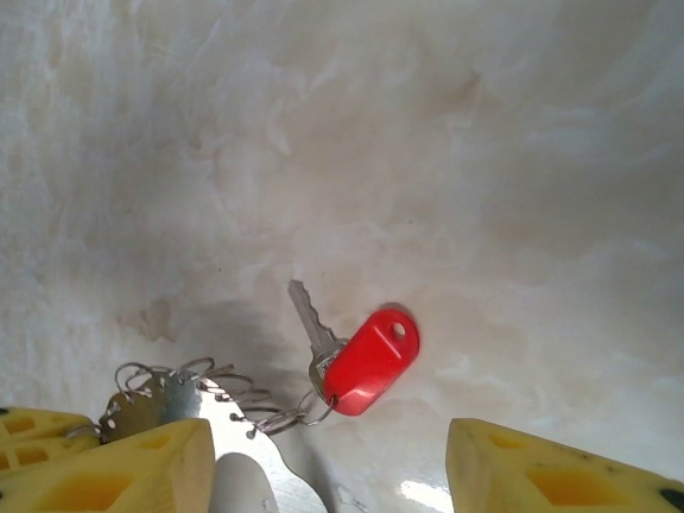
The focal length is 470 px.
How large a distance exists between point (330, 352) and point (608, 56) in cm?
13.2

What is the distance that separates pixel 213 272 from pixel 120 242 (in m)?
0.112

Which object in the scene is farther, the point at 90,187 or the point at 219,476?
the point at 90,187

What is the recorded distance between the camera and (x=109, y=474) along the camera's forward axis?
0.227 feet

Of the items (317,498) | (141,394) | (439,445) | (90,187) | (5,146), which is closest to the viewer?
(439,445)

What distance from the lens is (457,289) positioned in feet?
0.491

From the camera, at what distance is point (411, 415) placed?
161mm

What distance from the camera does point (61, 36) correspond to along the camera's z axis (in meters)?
0.383

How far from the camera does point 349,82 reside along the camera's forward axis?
0.587 ft

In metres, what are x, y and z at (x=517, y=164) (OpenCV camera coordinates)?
(0.051, -0.027, 0.137)

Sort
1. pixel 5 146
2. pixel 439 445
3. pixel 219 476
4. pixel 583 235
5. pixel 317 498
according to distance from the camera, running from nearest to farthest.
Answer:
pixel 583 235
pixel 439 445
pixel 317 498
pixel 219 476
pixel 5 146

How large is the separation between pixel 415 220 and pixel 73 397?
1.157 feet

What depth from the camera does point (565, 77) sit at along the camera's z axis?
0.422 ft

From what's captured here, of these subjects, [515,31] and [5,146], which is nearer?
[515,31]

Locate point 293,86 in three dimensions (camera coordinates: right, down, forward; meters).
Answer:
(-0.020, -0.072, 0.199)

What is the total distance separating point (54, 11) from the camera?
396 mm

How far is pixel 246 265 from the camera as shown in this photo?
221 millimetres

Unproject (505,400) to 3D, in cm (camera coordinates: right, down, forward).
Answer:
(4.9, 4.3, 14.0)

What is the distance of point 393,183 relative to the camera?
0.544 ft

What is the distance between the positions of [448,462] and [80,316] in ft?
1.157

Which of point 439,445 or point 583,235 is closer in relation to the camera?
point 583,235

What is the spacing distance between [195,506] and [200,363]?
6.83 inches
